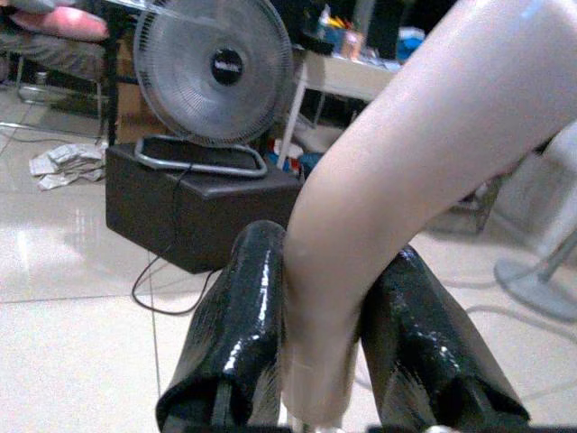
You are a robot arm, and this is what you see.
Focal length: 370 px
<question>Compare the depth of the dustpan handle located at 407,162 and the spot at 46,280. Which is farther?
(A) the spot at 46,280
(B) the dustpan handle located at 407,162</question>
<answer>A</answer>
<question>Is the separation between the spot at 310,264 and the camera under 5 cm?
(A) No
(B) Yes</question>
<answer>A</answer>
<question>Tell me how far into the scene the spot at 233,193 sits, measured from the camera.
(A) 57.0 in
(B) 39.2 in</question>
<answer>B</answer>
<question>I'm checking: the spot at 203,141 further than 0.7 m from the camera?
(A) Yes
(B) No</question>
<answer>A</answer>
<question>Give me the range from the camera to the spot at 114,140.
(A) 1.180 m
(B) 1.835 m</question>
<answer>A</answer>
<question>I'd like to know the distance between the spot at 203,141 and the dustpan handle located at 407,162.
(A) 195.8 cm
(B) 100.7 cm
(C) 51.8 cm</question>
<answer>B</answer>
